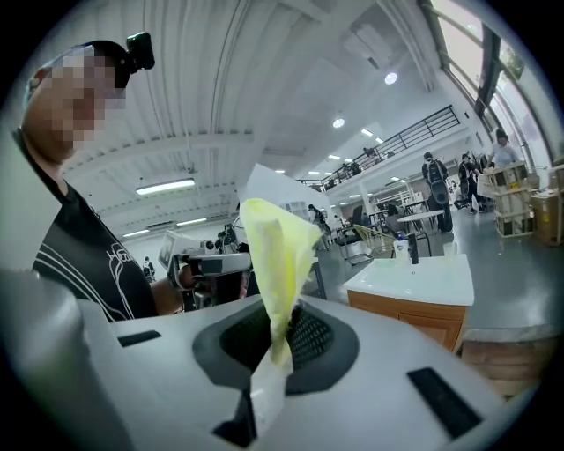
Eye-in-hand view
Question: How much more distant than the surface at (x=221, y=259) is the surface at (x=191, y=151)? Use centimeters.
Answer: Roughly 158.8 cm.

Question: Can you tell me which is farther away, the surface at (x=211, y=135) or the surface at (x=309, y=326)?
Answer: The surface at (x=211, y=135).

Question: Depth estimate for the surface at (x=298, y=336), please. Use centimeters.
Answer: Roughly 8.3 cm.

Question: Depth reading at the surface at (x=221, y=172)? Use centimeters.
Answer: Roughly 266.3 cm.

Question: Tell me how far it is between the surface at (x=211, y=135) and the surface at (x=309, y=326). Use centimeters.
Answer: Roughly 229.8 cm.

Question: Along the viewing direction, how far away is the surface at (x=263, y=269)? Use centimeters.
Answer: Roughly 8.3 cm.

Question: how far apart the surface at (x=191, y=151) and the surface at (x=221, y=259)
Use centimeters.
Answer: Roughly 245.7 cm.

